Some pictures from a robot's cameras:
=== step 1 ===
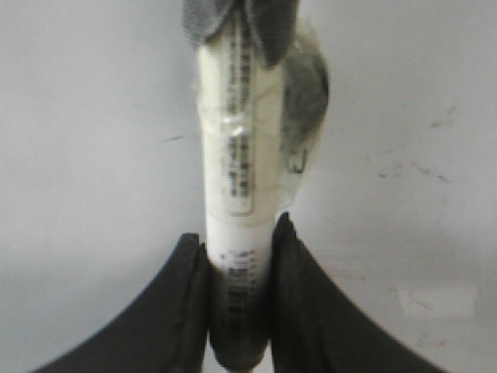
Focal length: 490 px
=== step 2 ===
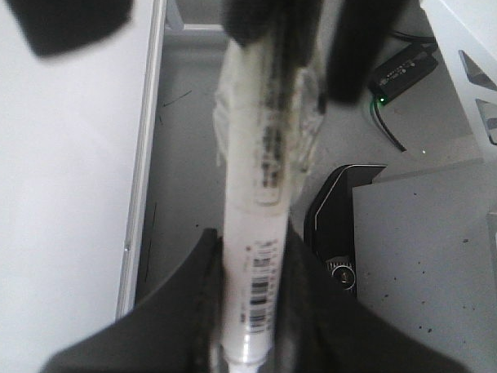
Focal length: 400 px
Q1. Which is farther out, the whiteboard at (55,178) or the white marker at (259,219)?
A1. the whiteboard

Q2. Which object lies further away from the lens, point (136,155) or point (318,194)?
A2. point (318,194)

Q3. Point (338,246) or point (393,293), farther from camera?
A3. point (338,246)

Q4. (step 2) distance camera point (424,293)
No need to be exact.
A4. roughly 61cm

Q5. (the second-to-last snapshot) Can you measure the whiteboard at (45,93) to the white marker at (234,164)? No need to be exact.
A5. roughly 6cm

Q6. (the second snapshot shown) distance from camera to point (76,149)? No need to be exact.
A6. roughly 34cm

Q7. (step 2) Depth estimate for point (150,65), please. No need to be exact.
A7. roughly 42cm

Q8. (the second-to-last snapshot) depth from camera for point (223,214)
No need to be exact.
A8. roughly 10cm

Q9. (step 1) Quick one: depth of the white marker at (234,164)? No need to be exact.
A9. roughly 9cm

